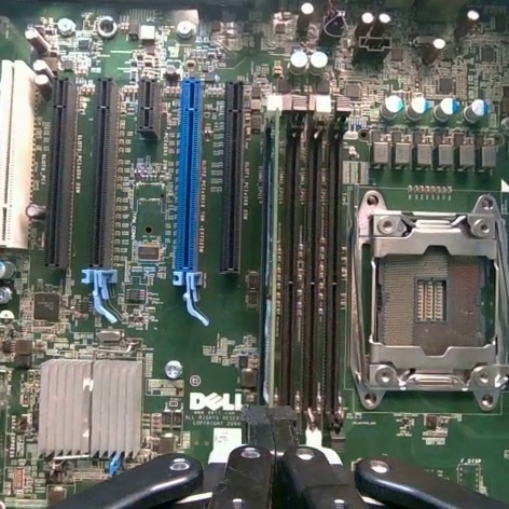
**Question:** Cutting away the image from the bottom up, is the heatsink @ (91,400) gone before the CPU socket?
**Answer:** yes

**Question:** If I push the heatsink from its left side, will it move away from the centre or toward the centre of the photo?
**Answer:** toward the centre

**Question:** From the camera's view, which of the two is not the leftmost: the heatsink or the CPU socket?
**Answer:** the CPU socket

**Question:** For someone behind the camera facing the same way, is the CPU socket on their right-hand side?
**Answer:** yes

